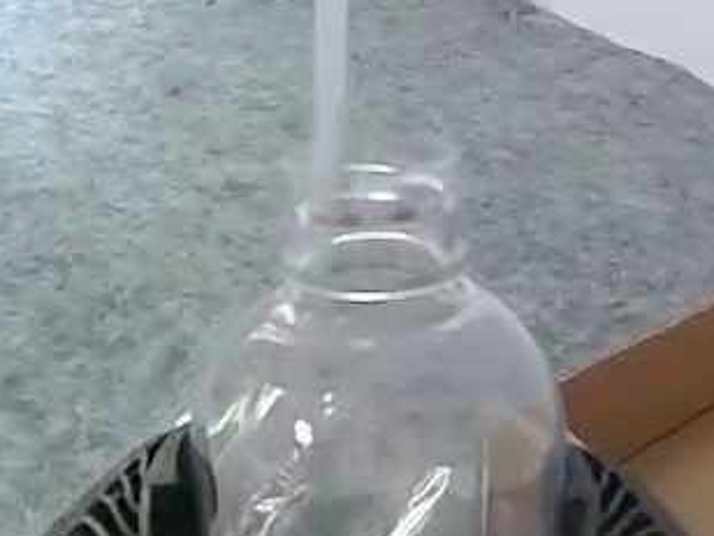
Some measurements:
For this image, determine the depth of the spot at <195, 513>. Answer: 12 cm
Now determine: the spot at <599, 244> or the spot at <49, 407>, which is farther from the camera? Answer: The spot at <599, 244>
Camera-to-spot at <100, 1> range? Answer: 55 cm
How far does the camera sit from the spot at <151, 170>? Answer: 42 cm
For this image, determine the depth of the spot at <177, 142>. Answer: 44 cm
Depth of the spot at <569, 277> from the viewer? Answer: 40 cm
